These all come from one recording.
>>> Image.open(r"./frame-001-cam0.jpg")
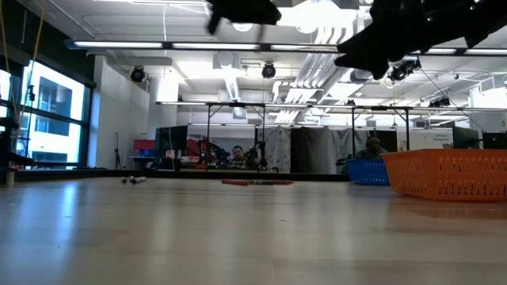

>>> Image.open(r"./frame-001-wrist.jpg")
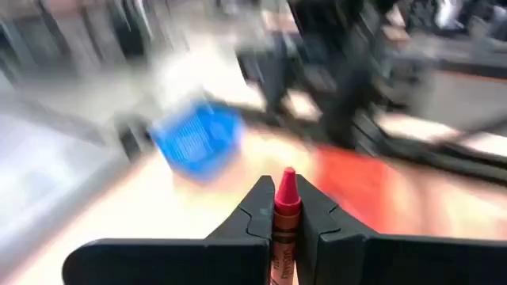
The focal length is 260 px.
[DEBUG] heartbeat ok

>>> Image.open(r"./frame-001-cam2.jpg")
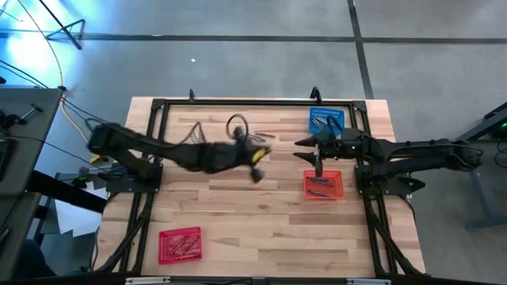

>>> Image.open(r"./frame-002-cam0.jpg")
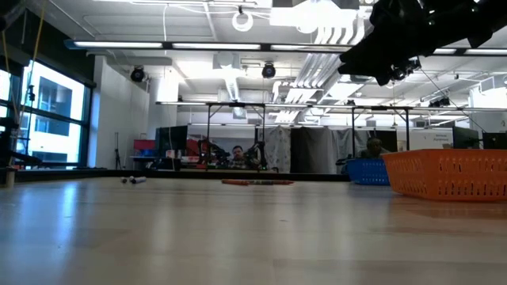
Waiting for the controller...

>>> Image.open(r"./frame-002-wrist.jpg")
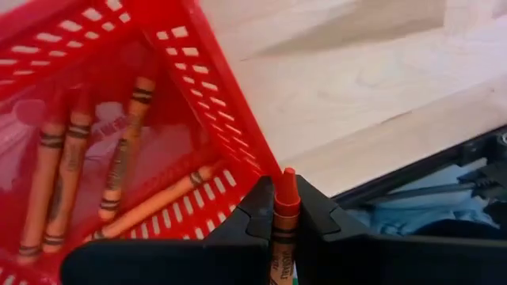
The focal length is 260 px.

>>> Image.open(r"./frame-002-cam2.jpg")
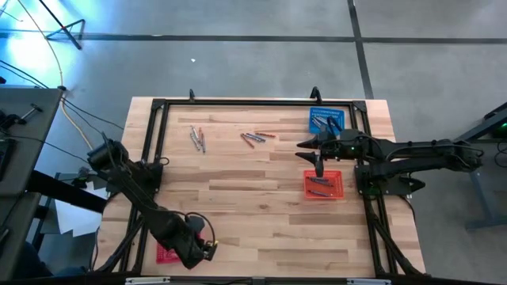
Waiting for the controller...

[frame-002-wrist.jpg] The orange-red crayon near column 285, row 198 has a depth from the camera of 0.082 m.
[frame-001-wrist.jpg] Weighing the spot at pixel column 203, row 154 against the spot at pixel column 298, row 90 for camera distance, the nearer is the spot at pixel column 298, row 90.
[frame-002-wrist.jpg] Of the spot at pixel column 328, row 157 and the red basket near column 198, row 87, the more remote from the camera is the spot at pixel column 328, row 157.
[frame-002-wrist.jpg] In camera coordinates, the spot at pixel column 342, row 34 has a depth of 0.144 m.
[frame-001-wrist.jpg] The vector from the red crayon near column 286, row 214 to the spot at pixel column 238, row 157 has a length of 0.460 m.
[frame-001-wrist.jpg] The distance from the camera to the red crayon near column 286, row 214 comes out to 0.078 m.
